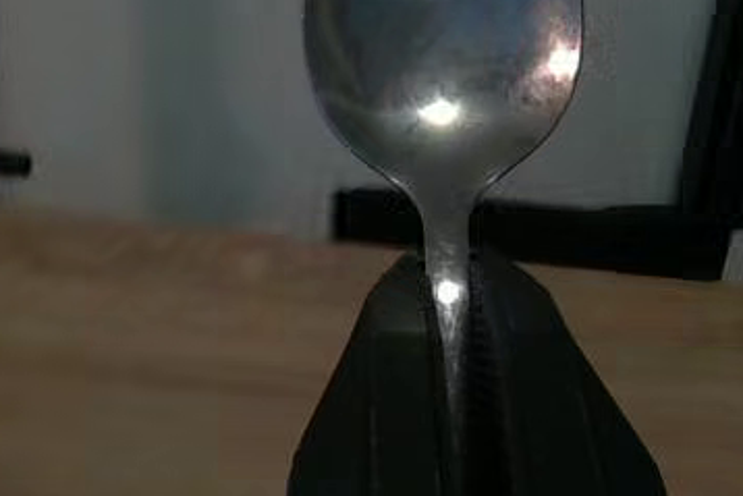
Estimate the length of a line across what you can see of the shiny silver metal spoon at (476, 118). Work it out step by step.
Actual span ≈ 3.2 cm
Edges: (326, 118), (559, 118)
Apparent span = 559 - 326 = 233 px
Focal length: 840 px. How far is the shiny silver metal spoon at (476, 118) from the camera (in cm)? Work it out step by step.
Distance = focal length * actual span / apparent span = 840 * 3.2 / 233 = 11.5 cm
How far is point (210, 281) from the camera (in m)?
0.458
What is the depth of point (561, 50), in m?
0.116
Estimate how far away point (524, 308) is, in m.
0.088
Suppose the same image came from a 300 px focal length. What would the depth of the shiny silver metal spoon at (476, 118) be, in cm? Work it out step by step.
Distance = focal length * actual span / apparent span = 300 * 3.2 / 233 = 4.1 cm
